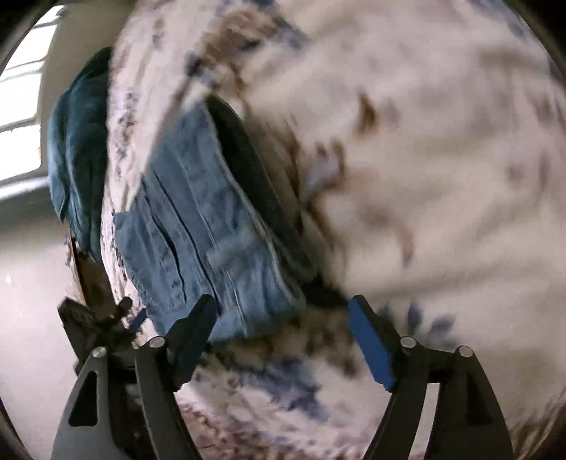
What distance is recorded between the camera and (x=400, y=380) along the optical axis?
5.4 centimetres

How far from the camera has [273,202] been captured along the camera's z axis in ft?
0.588

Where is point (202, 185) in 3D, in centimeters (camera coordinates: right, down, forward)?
(-6.3, -4.4, 16.2)

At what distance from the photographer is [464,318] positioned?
4.91 inches

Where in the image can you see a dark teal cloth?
(78, 159)

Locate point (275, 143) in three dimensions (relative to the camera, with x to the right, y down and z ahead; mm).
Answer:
(-6, -92, 192)

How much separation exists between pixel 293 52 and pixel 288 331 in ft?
0.962

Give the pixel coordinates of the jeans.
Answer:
(212, 226)

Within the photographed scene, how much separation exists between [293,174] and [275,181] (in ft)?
0.066

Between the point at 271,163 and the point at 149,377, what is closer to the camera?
the point at 149,377

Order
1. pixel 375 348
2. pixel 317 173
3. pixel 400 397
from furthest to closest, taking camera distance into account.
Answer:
pixel 317 173 → pixel 375 348 → pixel 400 397

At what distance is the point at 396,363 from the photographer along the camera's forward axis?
6.4cm

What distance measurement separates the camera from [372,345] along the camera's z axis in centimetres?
8.2

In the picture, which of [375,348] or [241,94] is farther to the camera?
[241,94]

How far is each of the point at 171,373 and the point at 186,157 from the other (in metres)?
0.162

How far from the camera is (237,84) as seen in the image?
0.204 meters

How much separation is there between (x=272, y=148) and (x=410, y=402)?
208 mm

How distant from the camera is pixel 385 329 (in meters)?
0.082

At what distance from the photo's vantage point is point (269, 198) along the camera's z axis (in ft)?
0.584
